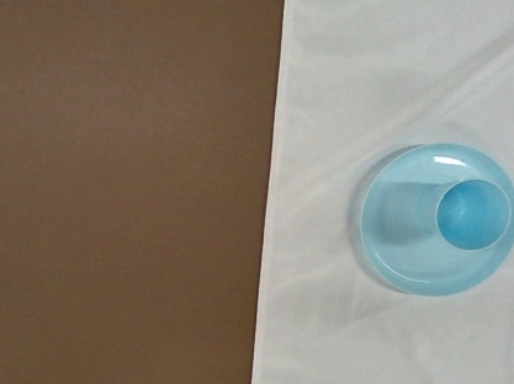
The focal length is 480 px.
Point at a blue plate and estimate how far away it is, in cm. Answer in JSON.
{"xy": [391, 236], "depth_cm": 58.0}
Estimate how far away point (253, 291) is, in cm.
60.8
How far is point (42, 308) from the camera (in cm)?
63.3
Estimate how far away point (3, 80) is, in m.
0.59
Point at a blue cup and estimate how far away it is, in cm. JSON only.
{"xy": [471, 213], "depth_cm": 52.8}
